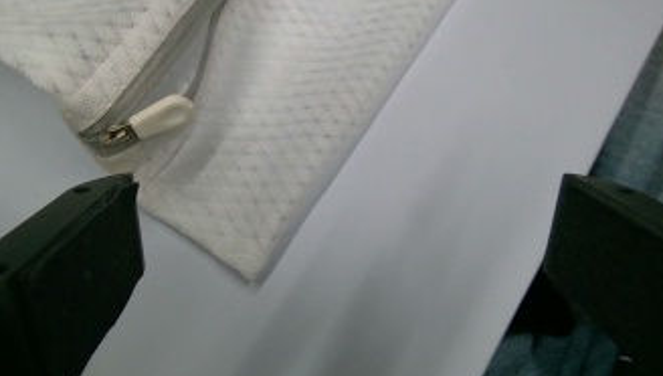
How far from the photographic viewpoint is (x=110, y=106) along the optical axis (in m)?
0.13

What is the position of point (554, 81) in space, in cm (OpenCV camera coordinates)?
(9.0, -4.3, 18.1)

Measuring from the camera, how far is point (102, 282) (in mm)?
76

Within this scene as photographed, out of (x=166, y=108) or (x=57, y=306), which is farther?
(x=166, y=108)

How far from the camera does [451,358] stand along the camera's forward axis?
0.15 metres

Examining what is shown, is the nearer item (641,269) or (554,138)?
(641,269)

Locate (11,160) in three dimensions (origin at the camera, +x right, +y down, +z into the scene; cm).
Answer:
(-11.9, -1.0, 15.7)

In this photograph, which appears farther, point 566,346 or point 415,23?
point 566,346

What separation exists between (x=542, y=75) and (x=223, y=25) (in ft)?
0.43

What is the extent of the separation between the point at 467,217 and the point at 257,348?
0.09 meters

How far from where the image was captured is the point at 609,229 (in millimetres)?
80

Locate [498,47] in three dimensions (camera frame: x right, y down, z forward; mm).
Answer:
(69, -58, 184)

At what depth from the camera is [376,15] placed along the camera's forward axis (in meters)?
0.19

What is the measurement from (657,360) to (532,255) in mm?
89

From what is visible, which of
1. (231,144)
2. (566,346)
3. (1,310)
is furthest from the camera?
(566,346)

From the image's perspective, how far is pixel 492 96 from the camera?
177 millimetres

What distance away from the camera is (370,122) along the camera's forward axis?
0.559ft

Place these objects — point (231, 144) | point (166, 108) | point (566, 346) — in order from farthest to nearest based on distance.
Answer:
point (566, 346) → point (231, 144) → point (166, 108)

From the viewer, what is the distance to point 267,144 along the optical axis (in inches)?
6.47

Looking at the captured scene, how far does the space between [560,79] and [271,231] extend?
5.17 inches

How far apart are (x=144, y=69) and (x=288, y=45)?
0.202ft

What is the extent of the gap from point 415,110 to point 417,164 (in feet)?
0.07

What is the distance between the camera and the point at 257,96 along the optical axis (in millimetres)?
171
